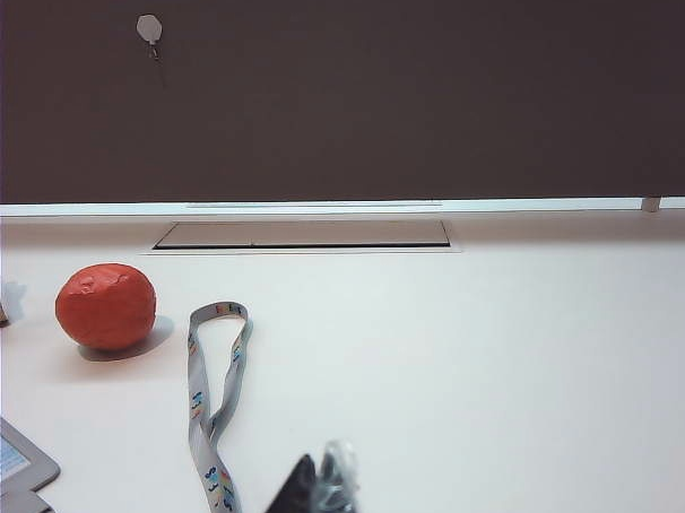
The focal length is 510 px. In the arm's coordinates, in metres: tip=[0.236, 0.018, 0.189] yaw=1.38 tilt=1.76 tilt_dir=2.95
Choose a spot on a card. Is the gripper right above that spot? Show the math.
Card: pixel (17, 460)
Going straight down, the gripper lands: below the image
Offset right in the image: about -0.214 m
Offset up in the image: about 0.173 m
Image right, in the arm's axes = (cos(yaw), sin(yaw)) = (cos(1.38), sin(1.38)) = (0.190, 0.982)
Image up, in the arm's axes = (-sin(yaw), cos(yaw)) = (-0.982, 0.190)
Move = offset right * image right + offset up * image up = -0.214 * (0.190, 0.982) + 0.173 * (-0.982, 0.190) = (-0.211, -0.177) m
Target = tip + move = (0.236, 0.018) + (-0.211, -0.177) = (0.025, -0.159) m
Distance to move = sqrt((-0.211)^2 + (-0.177)^2) = 0.275 m
Lined up (within 0.02 m)? 0.275 >= 0.02, so no
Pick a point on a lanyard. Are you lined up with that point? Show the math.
Lanyard: pixel (199, 403)
Going straight down, the gripper lands: below the image
Offset right in the image: about -0.117 m
Offset up in the image: about 0.225 m
Image right, in the arm's axes = (cos(yaw), sin(yaw)) = (cos(1.38), sin(1.38)) = (0.190, 0.982)
Image up, in the arm's axes = (-sin(yaw), cos(yaw)) = (-0.982, 0.190)
Move = offset right * image right + offset up * image up = -0.117 * (0.190, 0.982) + 0.225 * (-0.982, 0.190) = (-0.243, -0.072) m
Target = tip + move = (0.236, 0.018) + (-0.243, -0.072) = (-0.007, -0.054) m
Distance to move = sqrt((-0.243)^2 + (-0.072)^2) = 0.253 m
Lined up (within 0.02 m)? 0.253 >= 0.02, so no
